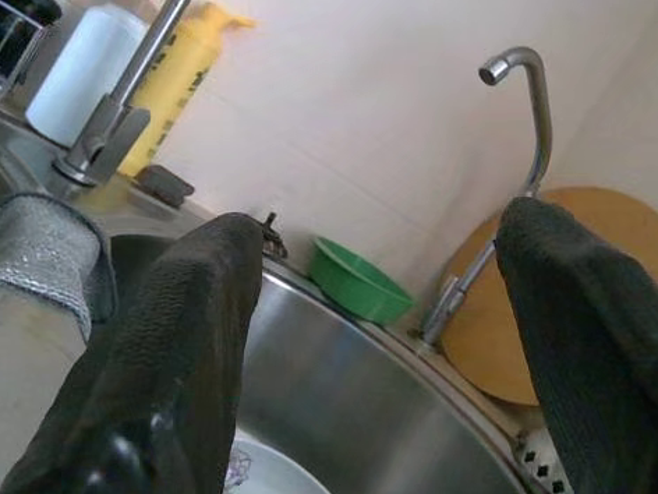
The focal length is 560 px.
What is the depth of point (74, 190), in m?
0.442
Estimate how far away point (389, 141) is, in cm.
69.8
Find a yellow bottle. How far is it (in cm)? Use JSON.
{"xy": [191, 52], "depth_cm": 53.4}
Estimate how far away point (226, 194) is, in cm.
63.4
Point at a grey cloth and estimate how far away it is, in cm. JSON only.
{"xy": [32, 244], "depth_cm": 30.0}
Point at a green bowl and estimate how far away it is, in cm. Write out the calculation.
Pixel: (346, 275)
Edge pixels: (314, 257), (400, 314)
Size in pixels = sqrt((400 - 314)**2 + (314 - 257)**2) = 103 px
Real size ~ 11.5 cm
Depth = focal length * real size / size in pixels = 560 * 11.5 / 103 = 62.5 cm
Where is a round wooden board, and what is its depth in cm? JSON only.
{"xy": [597, 210], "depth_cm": 68.7}
